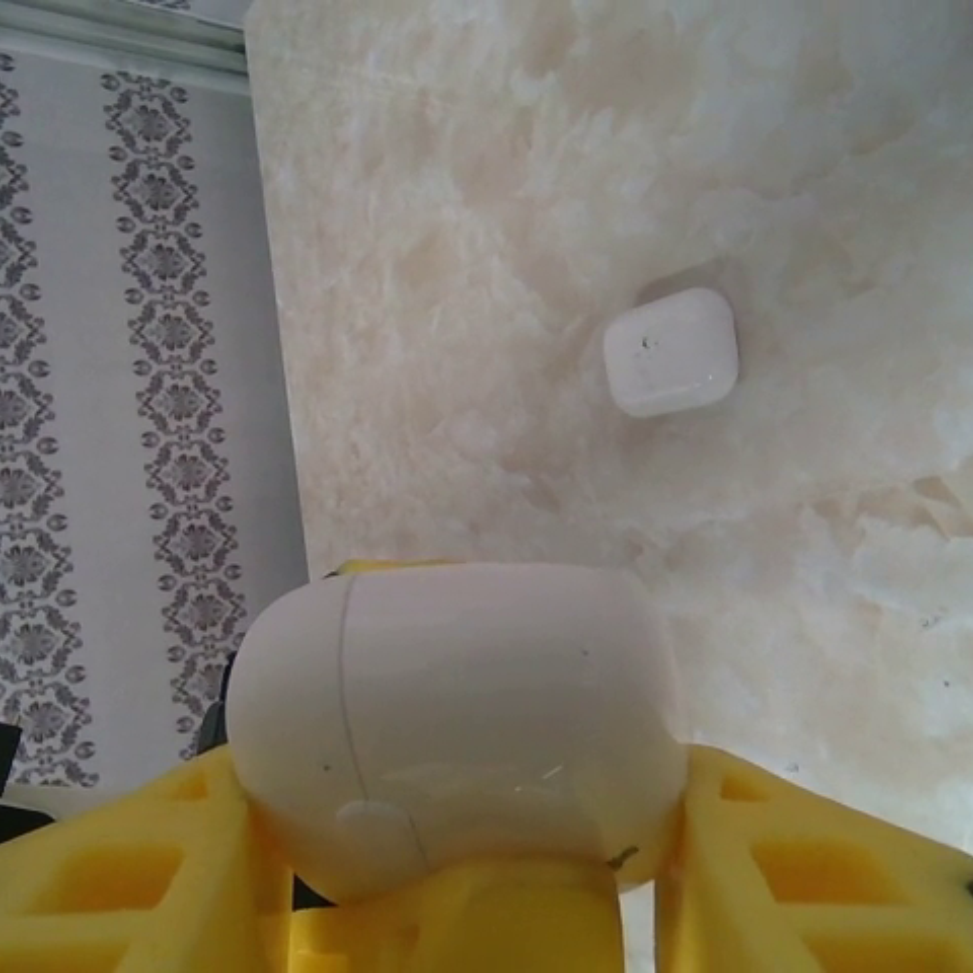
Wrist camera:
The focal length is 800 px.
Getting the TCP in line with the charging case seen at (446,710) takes 0.1 inches to the left and 0.8 inches up.
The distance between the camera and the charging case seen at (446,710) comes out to 3.0 inches.
